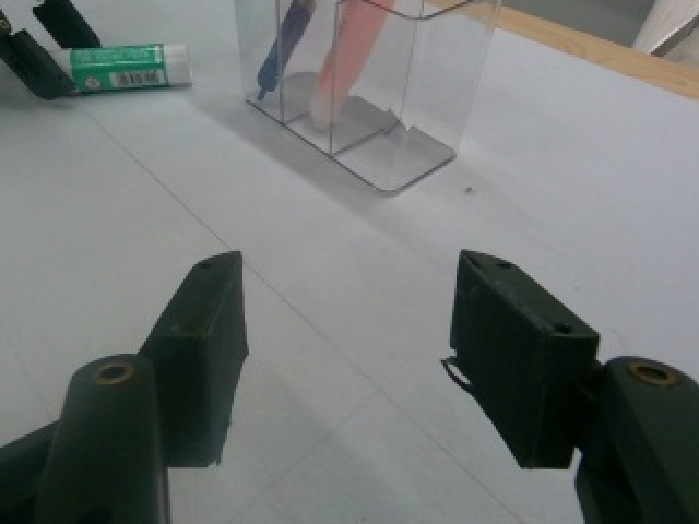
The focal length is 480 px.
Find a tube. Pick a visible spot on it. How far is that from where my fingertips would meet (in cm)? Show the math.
Where the fingertips would meet: pixel (344, 288), depth ≈ 11.2 cm
Tube: pixel (123, 66), depth ≈ 29.1 cm
Forward = object depth - fingertip depth = 29.1 - 11.2 = 17.9 cm
Right of the fingertips ≈ -12.2 cm
Down from the fingertips ≈ -12.6 cm
Total distance = sqrt(forward^2 + right^2 + down^2) = sqrt(17.9^2 + (-12.2)^2 + (-12.6)^2) = 25.1 cm
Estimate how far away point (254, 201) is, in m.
0.234
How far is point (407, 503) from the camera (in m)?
0.143
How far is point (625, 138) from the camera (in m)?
0.272
